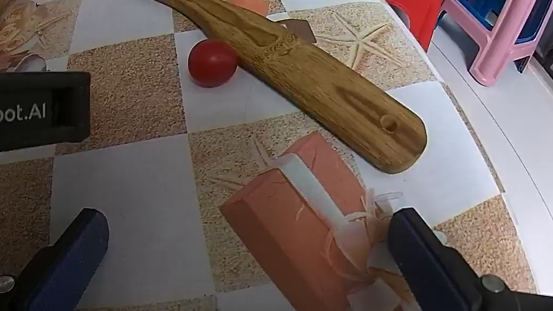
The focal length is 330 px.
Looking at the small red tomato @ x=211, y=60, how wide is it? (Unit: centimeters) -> 2.2cm.
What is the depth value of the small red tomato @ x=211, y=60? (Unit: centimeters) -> 14.1cm.
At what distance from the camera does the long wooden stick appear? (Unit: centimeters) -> 12.5cm.
